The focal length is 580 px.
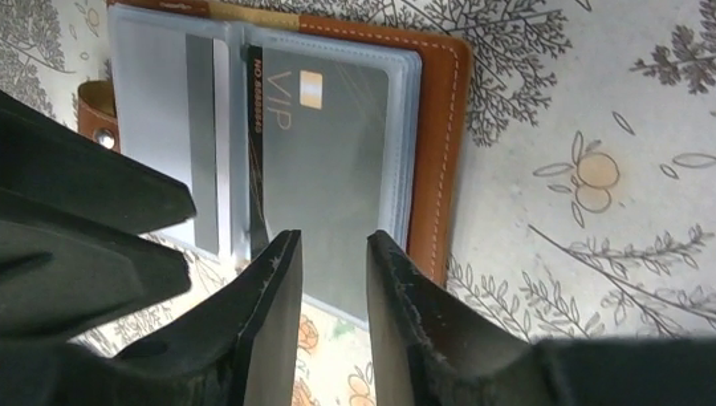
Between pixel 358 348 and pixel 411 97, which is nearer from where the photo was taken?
pixel 411 97

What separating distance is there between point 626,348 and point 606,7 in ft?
0.40

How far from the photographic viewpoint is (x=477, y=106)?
16.0 centimetres

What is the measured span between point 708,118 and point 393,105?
0.251 ft

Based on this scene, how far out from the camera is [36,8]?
0.861 feet

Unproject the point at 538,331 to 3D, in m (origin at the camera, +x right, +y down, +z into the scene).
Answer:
(0.054, 0.038, 0.176)

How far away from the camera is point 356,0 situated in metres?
0.17

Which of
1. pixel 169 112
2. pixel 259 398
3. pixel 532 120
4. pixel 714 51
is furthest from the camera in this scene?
pixel 169 112

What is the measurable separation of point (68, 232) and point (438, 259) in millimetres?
105

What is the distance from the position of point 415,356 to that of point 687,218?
0.10 m

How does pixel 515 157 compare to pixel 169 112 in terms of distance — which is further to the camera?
pixel 169 112

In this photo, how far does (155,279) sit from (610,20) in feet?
0.43

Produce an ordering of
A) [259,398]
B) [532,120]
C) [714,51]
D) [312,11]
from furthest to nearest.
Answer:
[312,11], [532,120], [714,51], [259,398]

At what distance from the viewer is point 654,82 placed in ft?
0.44

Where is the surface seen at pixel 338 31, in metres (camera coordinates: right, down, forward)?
(-0.006, -0.052, 0.170)

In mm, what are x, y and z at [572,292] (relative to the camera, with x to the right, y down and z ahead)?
(60, 25, 165)

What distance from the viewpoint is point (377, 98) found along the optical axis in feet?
0.54

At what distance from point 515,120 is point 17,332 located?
0.14 metres

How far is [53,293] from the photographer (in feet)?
0.47

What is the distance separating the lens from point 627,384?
33 mm

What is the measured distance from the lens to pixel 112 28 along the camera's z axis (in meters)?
0.22

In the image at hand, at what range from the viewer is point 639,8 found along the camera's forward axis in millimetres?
131

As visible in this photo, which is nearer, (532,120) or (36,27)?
(532,120)
